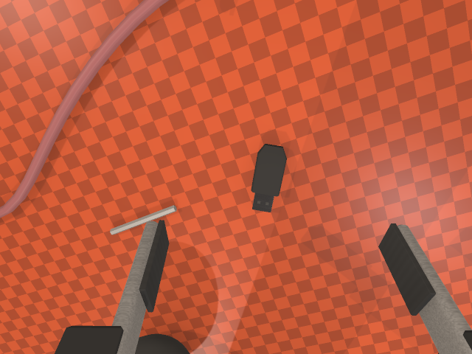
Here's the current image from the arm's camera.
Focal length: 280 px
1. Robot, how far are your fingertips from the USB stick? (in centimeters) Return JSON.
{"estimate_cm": 5.9}
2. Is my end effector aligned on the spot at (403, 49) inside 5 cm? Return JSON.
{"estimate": false}
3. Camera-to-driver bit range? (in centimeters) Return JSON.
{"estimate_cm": 18.9}
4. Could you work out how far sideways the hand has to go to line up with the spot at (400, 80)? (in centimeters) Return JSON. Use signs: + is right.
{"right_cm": 7.3}
